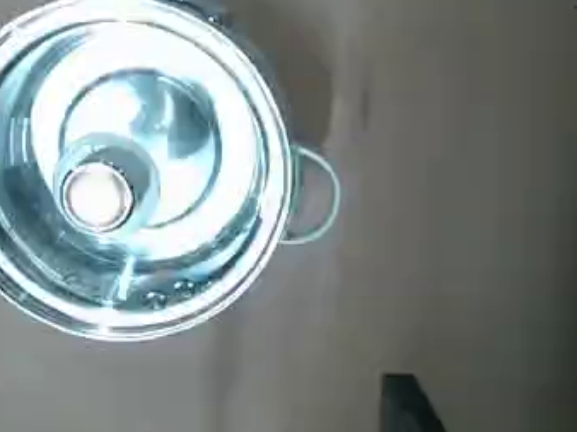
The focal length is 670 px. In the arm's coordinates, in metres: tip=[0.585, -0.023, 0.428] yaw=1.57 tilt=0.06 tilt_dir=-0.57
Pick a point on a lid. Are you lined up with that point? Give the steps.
Lid: at (116, 175)
Where the gripper would land: (236, 156)
Gap right in the image: about -0.069 m
Gap up in the image: about 0.003 m
Image right, in the arm's axes = (cos(yaw), sin(yaw)) = (cos(1.57), sin(1.57)) = (0.001, 1.000)
Image up, in the arm's axes = (-sin(yaw), cos(yaw)) = (-1.000, 0.001)
Move = gap right * image right + gap up * image up = -0.069 * (0.001, 1.000) + 0.003 * (-1.000, 0.001) = (-0.003, -0.069) m
Target = tip + move = (0.585, -0.023) + (-0.003, -0.069) = (0.582, -0.092) m
Distance to move = sqrt((-0.003)^2 + (-0.069)^2) = 0.069 m
Lined up (within 0.02 m)? 0.069 >= 0.02, so no
